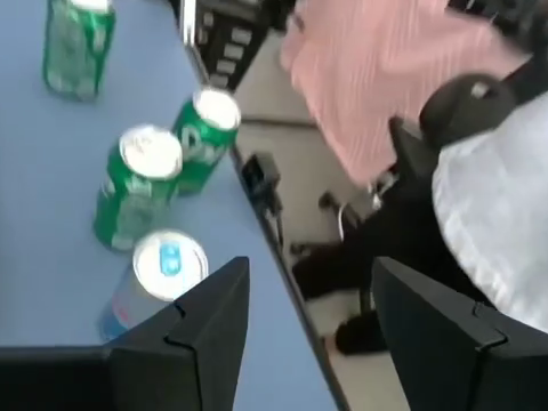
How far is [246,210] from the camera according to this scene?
0.524m

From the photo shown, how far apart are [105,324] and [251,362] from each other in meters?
0.158

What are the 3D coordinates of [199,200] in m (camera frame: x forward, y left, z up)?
(0.489, 0.099, 0.007)

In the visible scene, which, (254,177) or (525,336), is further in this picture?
(254,177)

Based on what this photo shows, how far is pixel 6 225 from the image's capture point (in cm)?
34.8

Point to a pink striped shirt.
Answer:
(388, 69)

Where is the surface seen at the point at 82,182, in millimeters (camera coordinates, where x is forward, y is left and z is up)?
(423, 219, 27)

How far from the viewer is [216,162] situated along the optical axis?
43.2 cm

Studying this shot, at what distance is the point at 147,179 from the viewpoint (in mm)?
314

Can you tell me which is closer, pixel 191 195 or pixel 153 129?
pixel 153 129

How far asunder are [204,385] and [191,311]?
0.045 feet

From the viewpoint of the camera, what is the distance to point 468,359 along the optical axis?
6.1 centimetres

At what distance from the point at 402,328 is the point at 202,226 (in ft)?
1.324

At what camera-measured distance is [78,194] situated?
1.344 feet

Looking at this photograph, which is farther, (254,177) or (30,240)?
(254,177)

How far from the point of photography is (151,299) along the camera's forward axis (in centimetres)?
24.9

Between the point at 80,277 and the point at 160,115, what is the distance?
28.8 cm

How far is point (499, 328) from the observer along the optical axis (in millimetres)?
63
